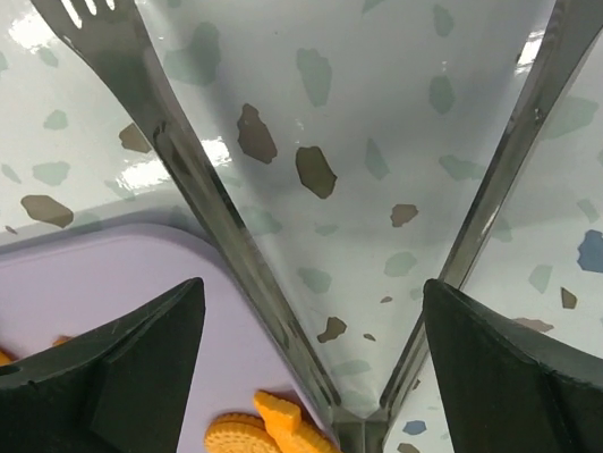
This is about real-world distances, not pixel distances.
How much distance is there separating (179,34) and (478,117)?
91 millimetres

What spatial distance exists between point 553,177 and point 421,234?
0.05 meters

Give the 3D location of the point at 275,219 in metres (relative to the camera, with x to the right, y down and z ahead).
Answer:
(-0.009, -0.002, 0.166)

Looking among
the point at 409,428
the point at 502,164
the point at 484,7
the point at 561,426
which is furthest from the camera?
the point at 409,428

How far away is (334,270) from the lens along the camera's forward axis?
0.581 feet

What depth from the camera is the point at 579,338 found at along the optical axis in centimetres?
17.8

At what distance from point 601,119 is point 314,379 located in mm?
161

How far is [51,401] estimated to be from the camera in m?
0.06

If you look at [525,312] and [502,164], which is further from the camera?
[525,312]

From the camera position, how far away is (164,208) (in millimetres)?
172

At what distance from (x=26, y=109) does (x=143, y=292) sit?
8.5 centimetres

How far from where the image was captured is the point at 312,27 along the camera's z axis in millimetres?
124

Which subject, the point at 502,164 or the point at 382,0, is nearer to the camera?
the point at 382,0

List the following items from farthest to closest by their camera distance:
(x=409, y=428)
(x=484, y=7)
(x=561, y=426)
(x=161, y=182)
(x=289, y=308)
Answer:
(x=409, y=428), (x=289, y=308), (x=161, y=182), (x=484, y=7), (x=561, y=426)

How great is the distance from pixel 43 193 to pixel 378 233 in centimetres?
13.1

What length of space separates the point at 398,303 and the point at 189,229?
0.09 metres

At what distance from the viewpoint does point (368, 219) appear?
0.523ft

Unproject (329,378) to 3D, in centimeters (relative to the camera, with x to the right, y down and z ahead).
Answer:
(1.4, 7.6, 22.1)

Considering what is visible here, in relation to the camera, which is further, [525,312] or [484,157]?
[525,312]

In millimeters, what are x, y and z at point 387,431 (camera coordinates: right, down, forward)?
(46, 111, 236)

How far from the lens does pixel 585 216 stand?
5.67 inches

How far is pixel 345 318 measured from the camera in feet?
0.63

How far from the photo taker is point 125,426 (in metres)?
0.09
